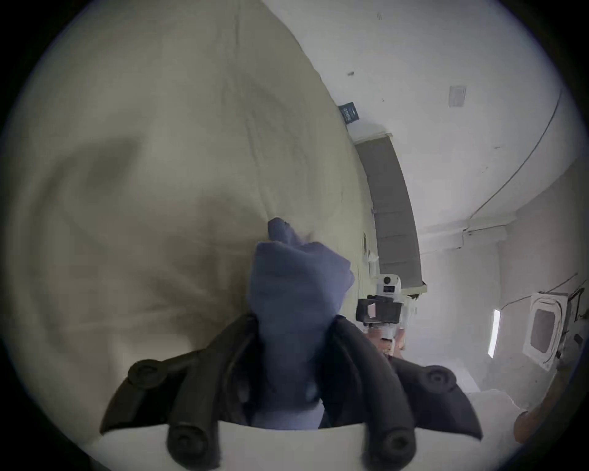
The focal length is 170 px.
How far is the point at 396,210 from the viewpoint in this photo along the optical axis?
0.99 m

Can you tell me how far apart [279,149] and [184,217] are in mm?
148

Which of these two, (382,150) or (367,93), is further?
(382,150)

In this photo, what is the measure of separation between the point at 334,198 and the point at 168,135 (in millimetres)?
356

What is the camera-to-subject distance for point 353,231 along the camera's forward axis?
1.827 feet

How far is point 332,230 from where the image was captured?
0.34 m

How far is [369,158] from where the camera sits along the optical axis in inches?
45.14

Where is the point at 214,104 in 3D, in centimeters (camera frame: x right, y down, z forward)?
(-6.6, -10.7, 10.5)

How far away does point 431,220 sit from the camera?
3.34 m

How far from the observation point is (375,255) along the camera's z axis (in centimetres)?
88.5

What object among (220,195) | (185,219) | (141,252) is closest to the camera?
(141,252)

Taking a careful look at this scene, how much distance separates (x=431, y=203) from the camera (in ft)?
8.03

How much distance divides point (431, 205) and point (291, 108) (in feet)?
11.16

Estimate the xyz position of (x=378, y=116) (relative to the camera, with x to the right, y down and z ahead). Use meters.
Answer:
(0.629, -0.903, 1.006)

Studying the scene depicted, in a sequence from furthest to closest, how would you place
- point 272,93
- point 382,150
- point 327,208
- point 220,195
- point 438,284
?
1. point 438,284
2. point 382,150
3. point 327,208
4. point 272,93
5. point 220,195

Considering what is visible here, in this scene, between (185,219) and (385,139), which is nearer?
(185,219)

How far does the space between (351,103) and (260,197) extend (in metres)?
1.25

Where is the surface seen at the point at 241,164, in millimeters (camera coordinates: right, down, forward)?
(-44, -60, 134)

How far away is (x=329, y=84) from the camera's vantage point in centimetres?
79.4

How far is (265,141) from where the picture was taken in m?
0.17

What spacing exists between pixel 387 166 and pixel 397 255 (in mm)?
634

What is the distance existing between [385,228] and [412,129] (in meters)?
0.95
